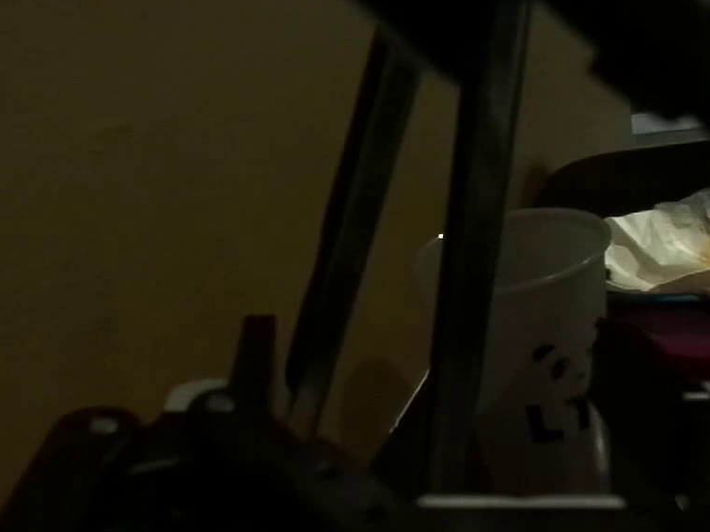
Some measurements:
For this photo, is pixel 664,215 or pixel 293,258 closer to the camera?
Pixel 293,258, it seems.

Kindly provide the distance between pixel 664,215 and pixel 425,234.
21.0 cm or so.

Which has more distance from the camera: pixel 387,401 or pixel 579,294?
That's pixel 387,401.

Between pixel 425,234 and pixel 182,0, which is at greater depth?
I think pixel 425,234.

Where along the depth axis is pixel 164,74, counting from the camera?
Close to 33.6 cm.

